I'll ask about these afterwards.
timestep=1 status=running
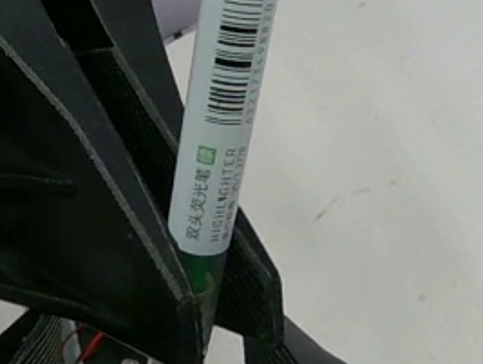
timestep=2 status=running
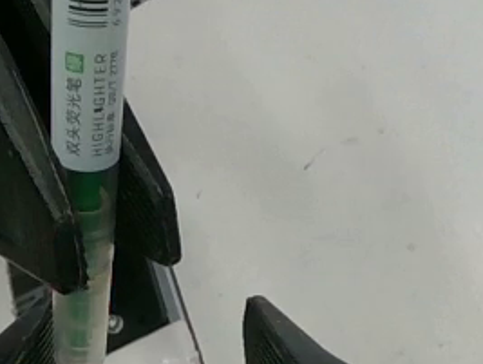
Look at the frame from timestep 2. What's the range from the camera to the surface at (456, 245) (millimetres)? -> I'd say 440 millimetres.
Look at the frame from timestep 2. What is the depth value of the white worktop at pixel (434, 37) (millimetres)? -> 535 millimetres.
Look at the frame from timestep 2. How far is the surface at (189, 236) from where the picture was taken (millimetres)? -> Around 508 millimetres.
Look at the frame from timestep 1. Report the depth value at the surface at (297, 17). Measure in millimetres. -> Maybe 654 millimetres.
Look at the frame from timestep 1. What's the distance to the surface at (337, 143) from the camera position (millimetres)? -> I'd say 553 millimetres.
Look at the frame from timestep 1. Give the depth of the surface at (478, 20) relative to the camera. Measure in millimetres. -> The surface at (478, 20) sits about 579 millimetres away.
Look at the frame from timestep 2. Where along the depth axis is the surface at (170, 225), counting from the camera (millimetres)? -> Estimated at 107 millimetres.
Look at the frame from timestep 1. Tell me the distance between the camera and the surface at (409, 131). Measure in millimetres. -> That's 538 millimetres.
